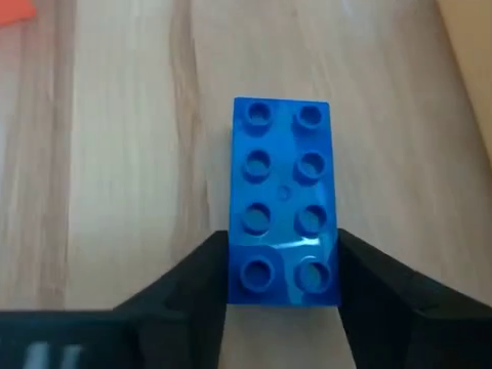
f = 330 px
The maximum extent of the blue block at (283, 200) is roughly 2.5 inches.
From where the picture was taken, the blue block at (283, 200) is about 3.9 inches away.
The estimated width of the blue block at (283, 200) is 1.2 inches.
